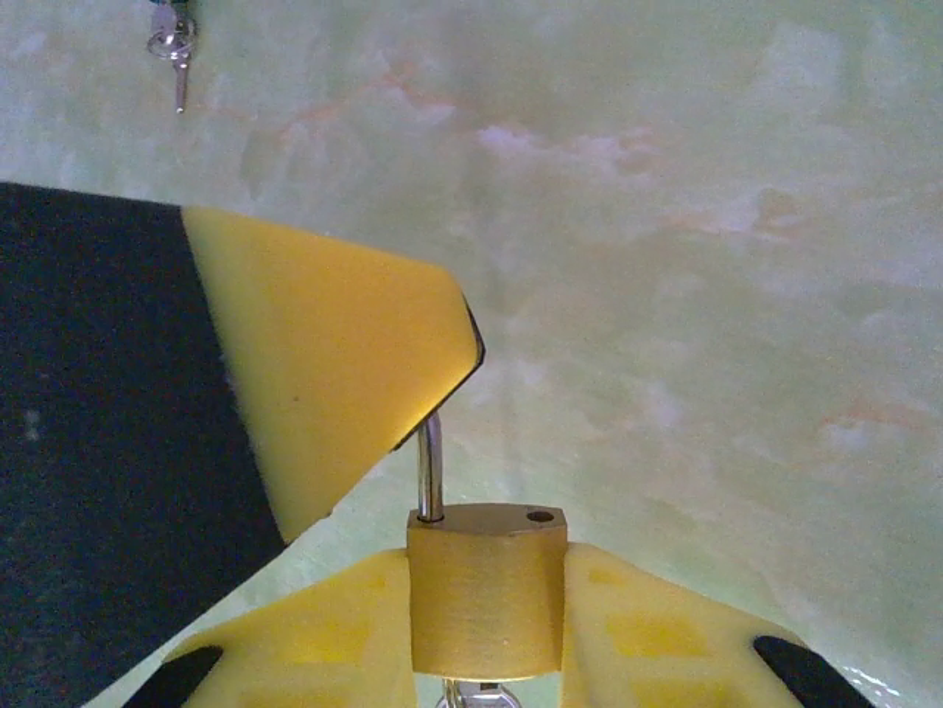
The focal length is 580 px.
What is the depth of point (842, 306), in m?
0.10
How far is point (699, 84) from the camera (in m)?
0.11
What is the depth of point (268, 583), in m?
0.17
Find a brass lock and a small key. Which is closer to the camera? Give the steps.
Brass lock: at (486, 592), depth ≈ 8.0 cm
Small key: at (174, 50), depth ≈ 18.2 cm
Depths: 8.0 < 18.2
Closer to the camera: brass lock
